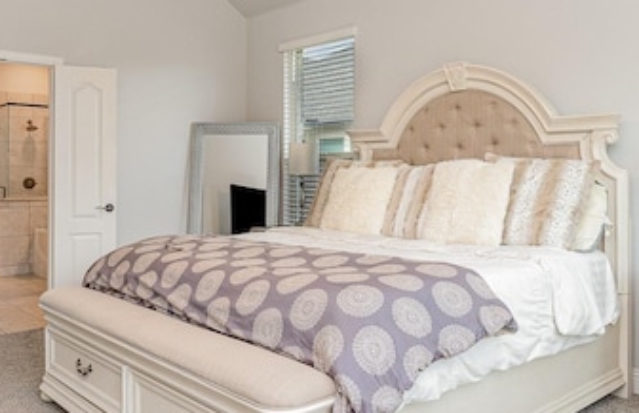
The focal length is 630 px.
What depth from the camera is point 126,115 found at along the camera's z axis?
17.5 ft

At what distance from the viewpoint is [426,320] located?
2.05 metres

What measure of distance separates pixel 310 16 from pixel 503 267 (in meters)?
3.44

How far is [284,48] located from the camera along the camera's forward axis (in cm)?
553

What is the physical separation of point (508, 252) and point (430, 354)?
1094 mm

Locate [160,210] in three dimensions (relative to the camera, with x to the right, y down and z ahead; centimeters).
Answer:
(-138, 3, 554)

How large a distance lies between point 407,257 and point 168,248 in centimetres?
114

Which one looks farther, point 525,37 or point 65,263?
point 65,263

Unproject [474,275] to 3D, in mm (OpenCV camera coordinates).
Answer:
(583, 255, 2351)

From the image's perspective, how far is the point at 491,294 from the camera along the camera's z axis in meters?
2.31

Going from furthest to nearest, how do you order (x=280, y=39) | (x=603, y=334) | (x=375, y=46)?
(x=280, y=39) → (x=375, y=46) → (x=603, y=334)

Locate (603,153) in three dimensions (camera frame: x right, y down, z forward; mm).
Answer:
(1523, -287, 3311)

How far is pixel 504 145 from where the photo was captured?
3.75 m

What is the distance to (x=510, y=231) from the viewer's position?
10.5ft

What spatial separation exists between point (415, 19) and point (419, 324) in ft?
9.74

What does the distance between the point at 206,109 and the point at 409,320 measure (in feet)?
13.8

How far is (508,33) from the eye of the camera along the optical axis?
3.85 m

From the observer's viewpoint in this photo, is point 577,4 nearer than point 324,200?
Yes

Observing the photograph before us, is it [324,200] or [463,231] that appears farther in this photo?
[324,200]

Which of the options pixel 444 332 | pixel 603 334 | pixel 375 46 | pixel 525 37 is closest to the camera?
pixel 444 332

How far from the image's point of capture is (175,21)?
5568 millimetres

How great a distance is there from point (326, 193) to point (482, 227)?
144 centimetres

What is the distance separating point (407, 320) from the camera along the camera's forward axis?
6.60 ft
